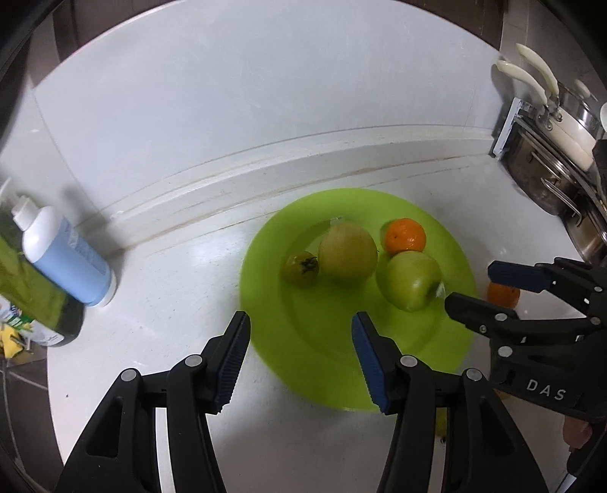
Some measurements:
Prompt: On the screen, which way vertically is the small orange seen at (405, 233) from the green plate seen at (300, 329)? Up or down?
Response: up

Prompt: In the wrist camera image, does the green apple seen at (409, 280) need to be moved right or left to be at the green plate seen at (300, 329)?
Response: left

Prompt: For the small orange seen at (405, 233), the stationary target, which direction must the green plate seen at (300, 329) be moved horizontally in the image?
Response: right

Prompt: On the screen, to get to the green fruit seen at (346, 250), which vertical direction does the green plate seen at (300, 329) need to take?
Response: up

